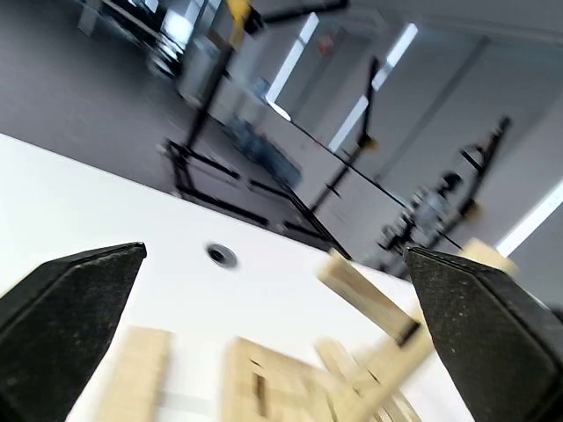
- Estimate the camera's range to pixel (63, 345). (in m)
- 0.062 m.
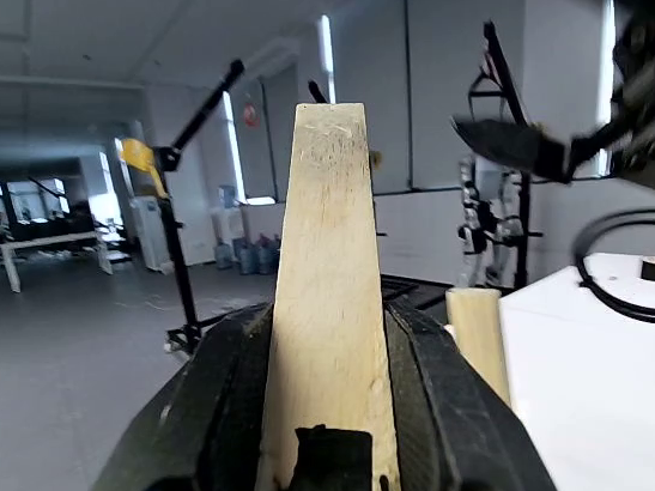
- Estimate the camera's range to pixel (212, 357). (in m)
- 0.062 m.
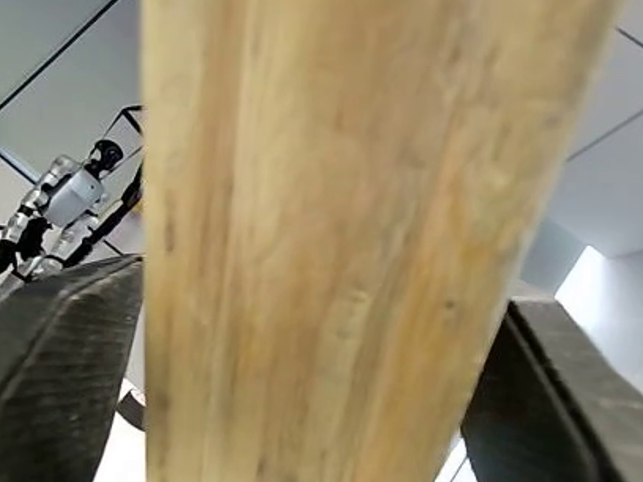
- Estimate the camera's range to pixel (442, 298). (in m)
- 0.059 m.
